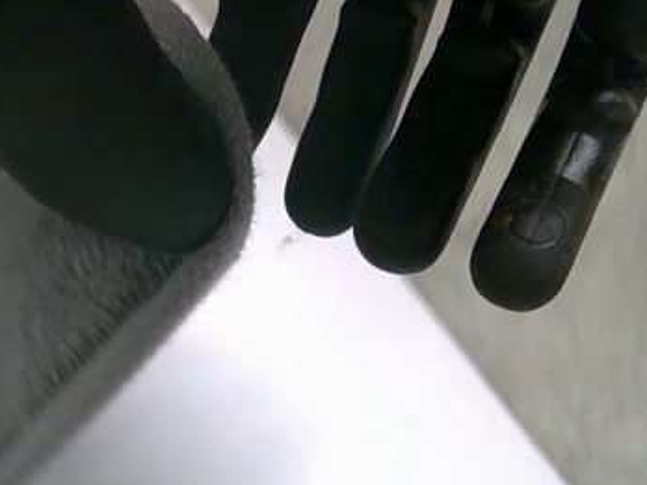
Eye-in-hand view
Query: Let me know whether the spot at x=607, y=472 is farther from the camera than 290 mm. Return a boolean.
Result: True
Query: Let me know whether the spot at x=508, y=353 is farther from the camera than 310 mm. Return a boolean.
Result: True
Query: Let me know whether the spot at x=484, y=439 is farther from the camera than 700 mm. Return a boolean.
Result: False
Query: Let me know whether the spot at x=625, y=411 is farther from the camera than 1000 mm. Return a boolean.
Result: False
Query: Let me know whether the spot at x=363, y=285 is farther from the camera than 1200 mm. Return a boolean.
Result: False
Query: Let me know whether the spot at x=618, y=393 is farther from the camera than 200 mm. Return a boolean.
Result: True
